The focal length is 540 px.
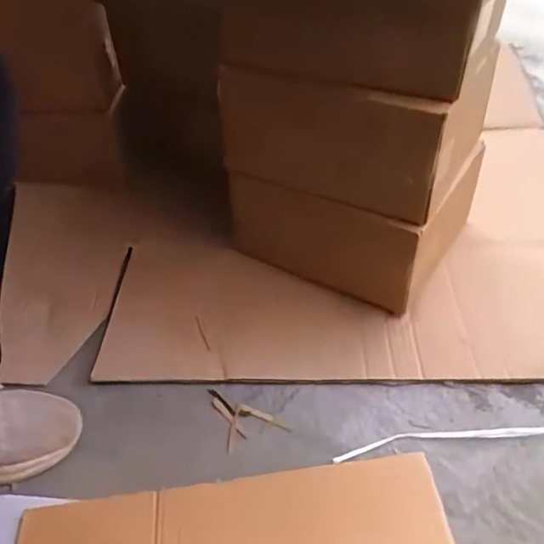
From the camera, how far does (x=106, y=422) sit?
59.6 centimetres

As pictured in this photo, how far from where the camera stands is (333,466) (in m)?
0.52

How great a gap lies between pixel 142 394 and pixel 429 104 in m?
0.44

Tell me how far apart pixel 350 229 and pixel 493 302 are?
208 mm

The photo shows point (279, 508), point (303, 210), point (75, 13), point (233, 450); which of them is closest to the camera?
point (279, 508)

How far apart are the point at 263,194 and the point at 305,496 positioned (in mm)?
364

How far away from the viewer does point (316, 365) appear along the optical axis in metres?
0.72

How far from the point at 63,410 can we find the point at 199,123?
55.5 cm

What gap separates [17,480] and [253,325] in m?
0.34

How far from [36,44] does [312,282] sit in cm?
56.5

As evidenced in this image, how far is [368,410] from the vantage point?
58.9 cm

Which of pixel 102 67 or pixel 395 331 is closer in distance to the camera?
pixel 395 331

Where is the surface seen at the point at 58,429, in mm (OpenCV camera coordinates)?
(-220, 162, 560)

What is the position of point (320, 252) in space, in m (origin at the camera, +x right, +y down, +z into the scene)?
(0.062, -0.025, 0.689)

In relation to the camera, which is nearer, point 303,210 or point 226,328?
point 303,210

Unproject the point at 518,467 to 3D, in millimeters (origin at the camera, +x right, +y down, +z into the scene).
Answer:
(243, 193, 538)

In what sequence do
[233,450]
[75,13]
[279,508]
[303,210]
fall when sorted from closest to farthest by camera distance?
[279,508] < [233,450] < [303,210] < [75,13]

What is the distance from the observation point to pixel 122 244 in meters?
0.80

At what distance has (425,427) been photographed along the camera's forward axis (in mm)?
578

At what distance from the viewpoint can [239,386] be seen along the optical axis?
24.33 inches

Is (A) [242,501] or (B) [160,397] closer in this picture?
(A) [242,501]

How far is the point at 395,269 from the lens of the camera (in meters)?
0.64

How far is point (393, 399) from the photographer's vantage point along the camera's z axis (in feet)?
1.97
